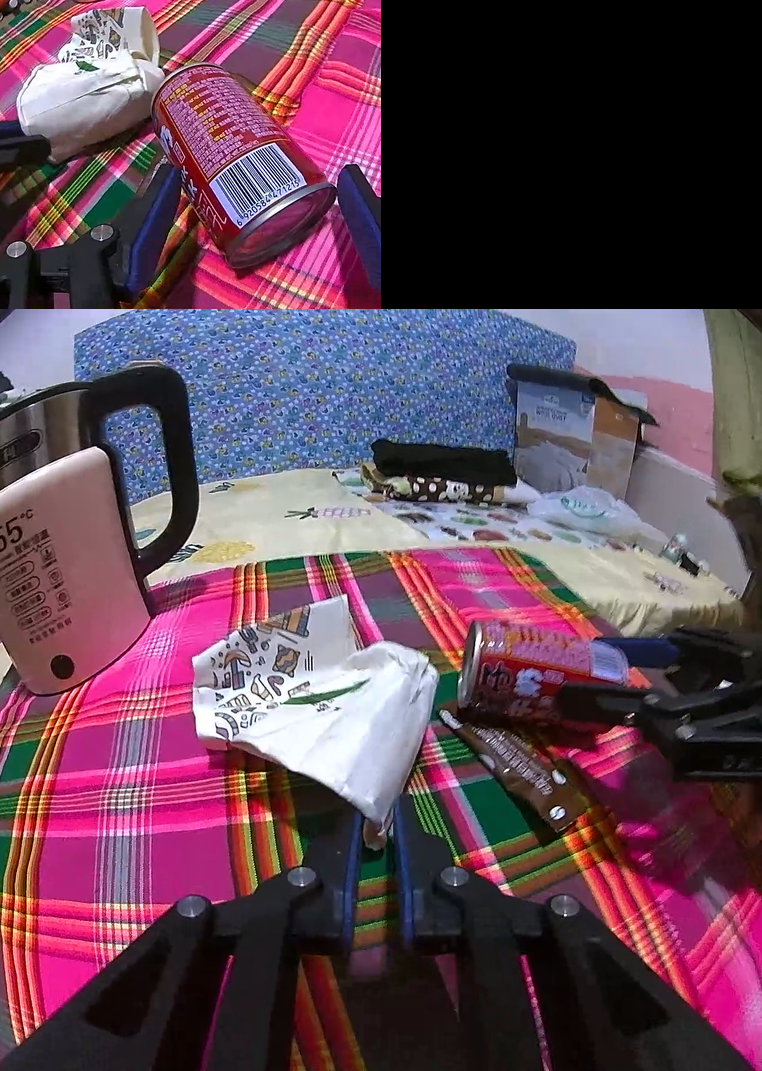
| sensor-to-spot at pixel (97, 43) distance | 192 mm |
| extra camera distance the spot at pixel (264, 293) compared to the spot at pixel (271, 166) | 21 mm |
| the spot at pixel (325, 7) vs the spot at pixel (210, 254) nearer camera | the spot at pixel (210, 254) |
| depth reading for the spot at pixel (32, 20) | 352 mm |
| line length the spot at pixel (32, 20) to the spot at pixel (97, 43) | 243 mm |
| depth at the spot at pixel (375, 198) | 85 mm |
